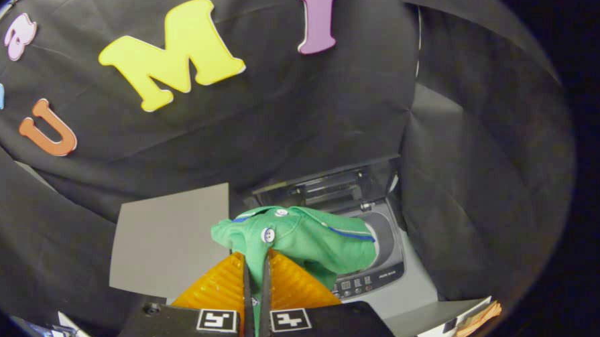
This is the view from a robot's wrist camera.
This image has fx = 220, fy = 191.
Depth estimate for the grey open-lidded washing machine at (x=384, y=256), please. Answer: 21.7 inches
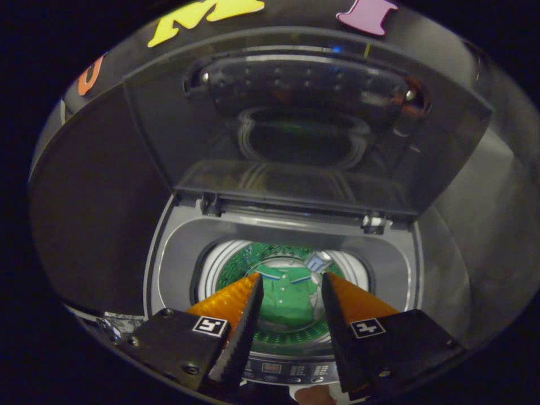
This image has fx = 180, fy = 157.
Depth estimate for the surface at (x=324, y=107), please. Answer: 4.8 inches
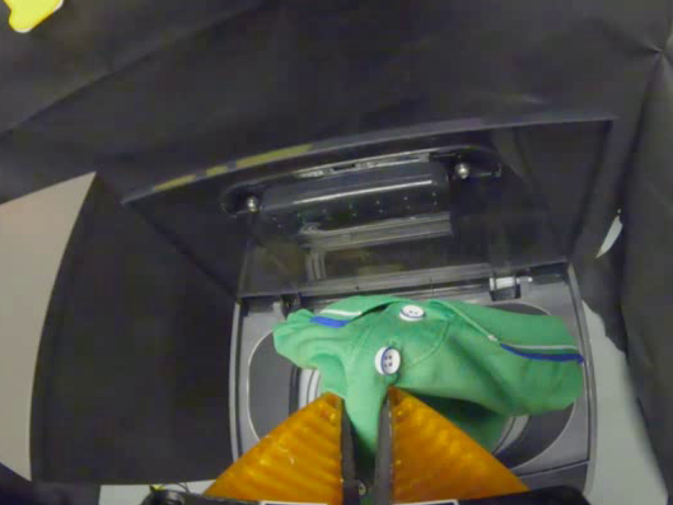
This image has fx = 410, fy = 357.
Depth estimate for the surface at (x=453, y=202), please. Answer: 11.4 inches
